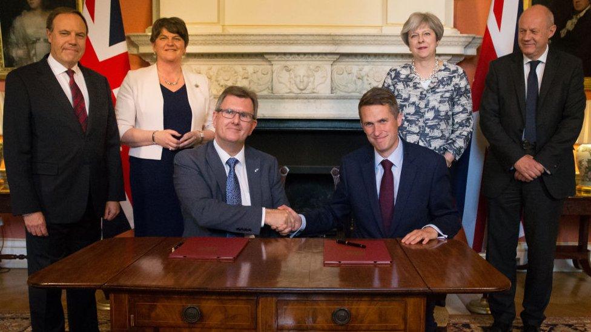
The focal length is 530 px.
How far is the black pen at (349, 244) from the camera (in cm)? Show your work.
Opposite edges: (336, 241), (366, 247)
Real span parallel to the image plane ~ 11.0 cm
Apparent span = sqrt((366 - 336)**2 + (247 - 241)**2) = 31 px
Distance = focal length * real span / apparent span = 530 * 11.0 / 31 = 188.1 cm
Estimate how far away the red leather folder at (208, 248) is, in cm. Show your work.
Opposite edges: (171, 250), (241, 251)
Real span parallel to the image plane ~ 24.4 cm
Apparent span = sqrt((241 - 171)**2 + (251 - 250)**2) = 70 px
Distance = focal length * real span / apparent span = 530 * 24.4 / 70 = 184.7 cm
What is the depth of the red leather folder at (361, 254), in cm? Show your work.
Opposite edges: (323, 252), (389, 253)
Real span parallel to the image plane ~ 22.3 cm
Apparent span = sqrt((389 - 323)**2 + (253 - 252)**2) = 66 px
Distance = focal length * real span / apparent span = 530 * 22.3 / 66 = 179.1 cm
